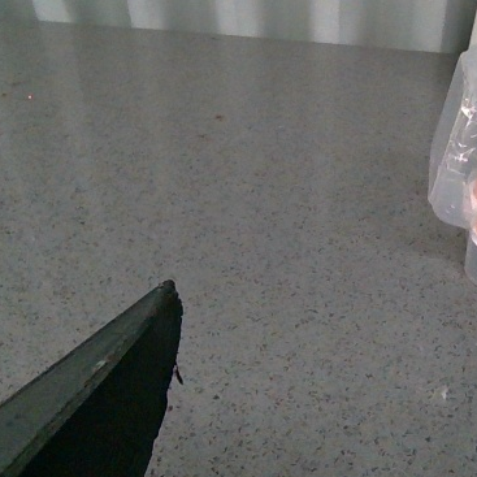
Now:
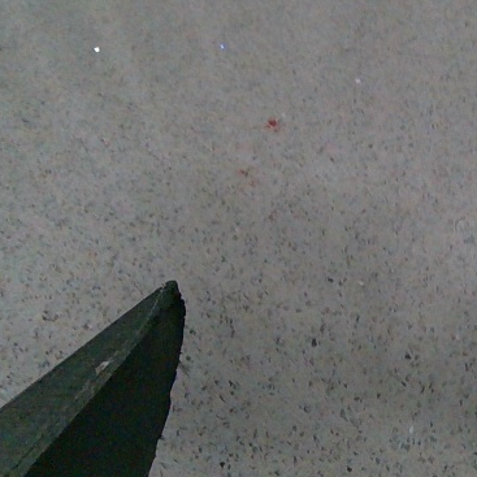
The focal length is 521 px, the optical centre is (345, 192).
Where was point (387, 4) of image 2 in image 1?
[291, 69]
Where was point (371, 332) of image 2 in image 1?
[283, 189]
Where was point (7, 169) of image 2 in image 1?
[39, 135]
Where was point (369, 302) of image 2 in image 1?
[282, 179]
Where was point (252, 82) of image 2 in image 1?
[205, 100]
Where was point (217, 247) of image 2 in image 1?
[190, 163]
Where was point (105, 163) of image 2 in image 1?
[110, 132]
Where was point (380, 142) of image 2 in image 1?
[287, 123]
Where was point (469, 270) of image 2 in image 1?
[339, 167]
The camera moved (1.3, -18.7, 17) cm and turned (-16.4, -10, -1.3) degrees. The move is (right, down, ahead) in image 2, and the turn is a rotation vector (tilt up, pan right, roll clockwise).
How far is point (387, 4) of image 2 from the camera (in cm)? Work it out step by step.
In image 1: (291, 69)
Lens distortion: small
Corrected for the turn = (291, 69) rotated by (16.4, 10, 1.3) degrees = (387, -105)
Parallax in y = -105 − 4 = -109 px
Pixels from centre = -105 − 192 = -297 px
Depth = (focal length × move down − pixels from centre × move ahead) ÷ parallax = (521 × (-18.7) − (-297) × 17) ÷ (-109) = (-9742.7 − (-5049)) ÷ (-109) = -4693.7 ÷ (-109) = 43.1 cm
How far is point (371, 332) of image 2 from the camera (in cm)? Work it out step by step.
In image 1: (283, 189)
Lens distortion: small
Corrected for the turn = (283, 189) rotated by (16.4, 10, 1.3) degrees = (376, 35)
Parallax in y = 35 − 332 = -297 px
Pixels from centre = 35 − 192 = -157 px
Depth = (focal length × move down − pixels from centre × move ahead) ÷ parallax = (521 × (-18.7) − (-157) × 17) ÷ (-297) = (-9742.7 − (-2669)) ÷ (-297) = -7073.7 ÷ (-297) = 23.8 cm
